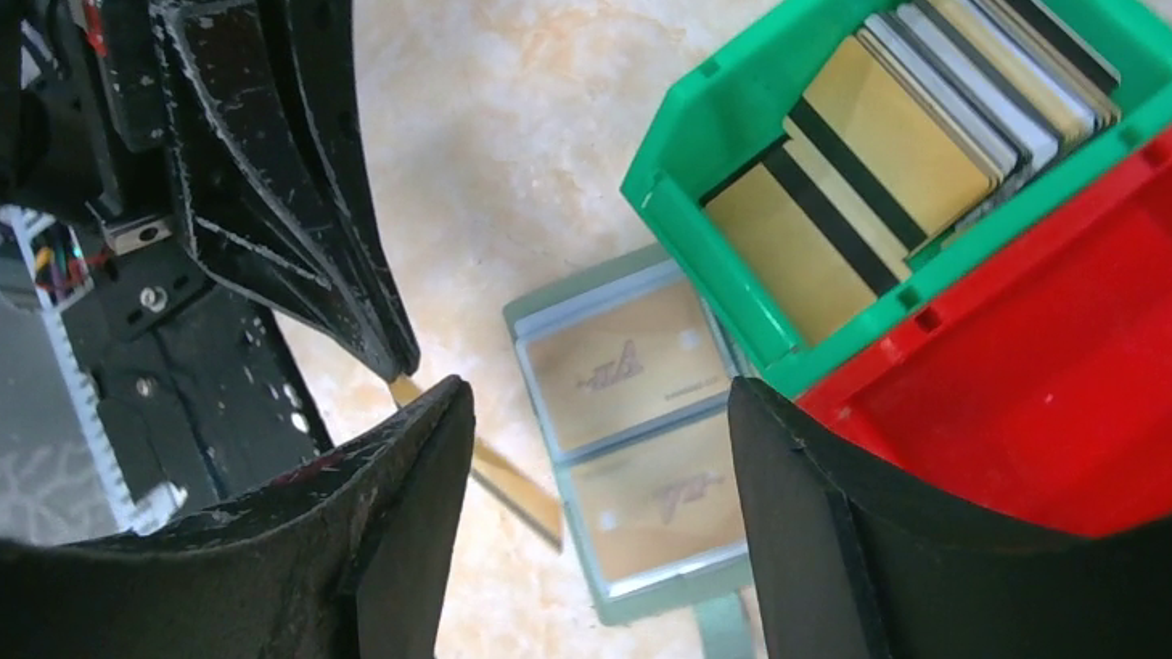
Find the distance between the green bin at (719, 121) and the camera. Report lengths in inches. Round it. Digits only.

11

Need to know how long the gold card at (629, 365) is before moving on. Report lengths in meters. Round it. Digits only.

0.09

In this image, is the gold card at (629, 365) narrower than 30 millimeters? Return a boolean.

false

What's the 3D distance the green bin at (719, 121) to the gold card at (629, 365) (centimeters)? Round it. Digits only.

12

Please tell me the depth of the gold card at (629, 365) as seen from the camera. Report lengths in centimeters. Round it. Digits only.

33

